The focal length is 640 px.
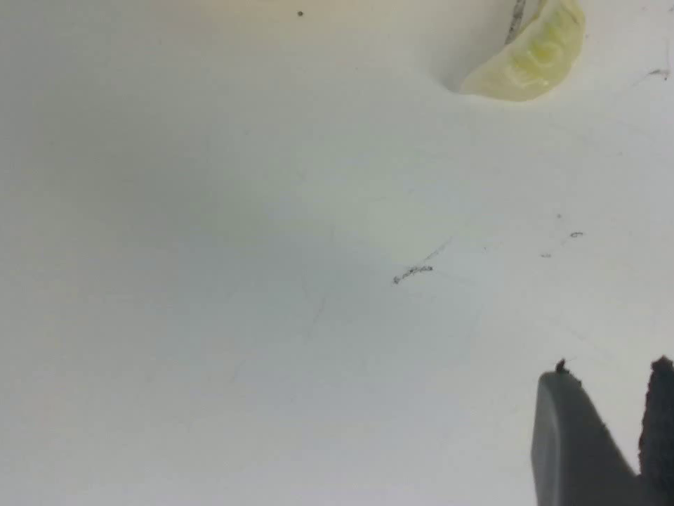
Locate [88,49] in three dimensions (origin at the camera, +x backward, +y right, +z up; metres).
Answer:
(-0.344, -0.131, 0.107)

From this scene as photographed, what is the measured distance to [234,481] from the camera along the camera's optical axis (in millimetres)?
255

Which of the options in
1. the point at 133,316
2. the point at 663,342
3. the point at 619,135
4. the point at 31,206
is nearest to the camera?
the point at 663,342

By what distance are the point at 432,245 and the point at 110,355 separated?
0.152 metres

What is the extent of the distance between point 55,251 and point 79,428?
0.285ft

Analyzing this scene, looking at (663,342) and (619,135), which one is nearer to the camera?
(663,342)

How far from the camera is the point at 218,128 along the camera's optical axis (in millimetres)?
304

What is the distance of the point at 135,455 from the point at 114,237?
10.1 cm

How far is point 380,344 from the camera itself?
25.1 cm

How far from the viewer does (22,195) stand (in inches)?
13.06

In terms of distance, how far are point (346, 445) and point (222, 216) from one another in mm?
116

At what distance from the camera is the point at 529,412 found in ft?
0.743

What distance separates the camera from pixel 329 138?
28.4cm

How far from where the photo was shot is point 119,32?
1.115 ft

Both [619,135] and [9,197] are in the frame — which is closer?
[619,135]

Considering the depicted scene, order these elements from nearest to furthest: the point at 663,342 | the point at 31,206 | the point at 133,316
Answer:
the point at 663,342 → the point at 133,316 → the point at 31,206

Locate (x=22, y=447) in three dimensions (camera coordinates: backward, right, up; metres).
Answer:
(-0.292, -0.141, -0.088)

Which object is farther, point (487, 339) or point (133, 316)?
point (133, 316)

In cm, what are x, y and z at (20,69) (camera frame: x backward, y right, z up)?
(-35.6, -17.2, 10.0)

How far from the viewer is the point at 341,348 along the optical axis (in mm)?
256

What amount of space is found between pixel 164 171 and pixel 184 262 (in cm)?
4.8

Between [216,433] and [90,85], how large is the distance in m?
0.193

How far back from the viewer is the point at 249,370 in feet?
0.873
